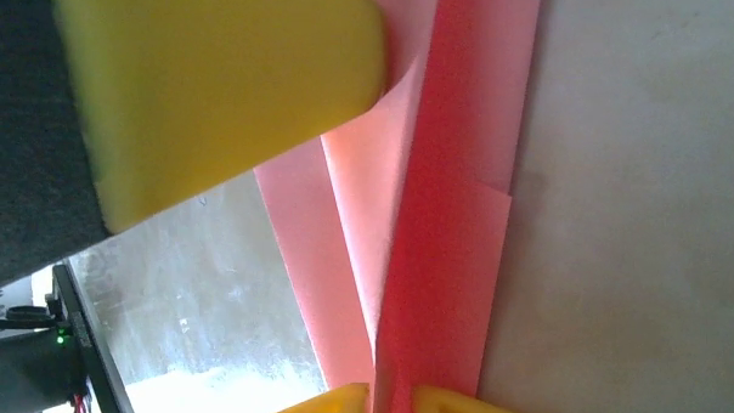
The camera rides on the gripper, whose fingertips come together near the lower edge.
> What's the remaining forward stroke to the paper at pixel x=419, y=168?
1.3 centimeters.
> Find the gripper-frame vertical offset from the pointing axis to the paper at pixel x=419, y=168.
Up: 4.5 centimeters.
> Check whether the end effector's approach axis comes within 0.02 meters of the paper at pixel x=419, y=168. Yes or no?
No.
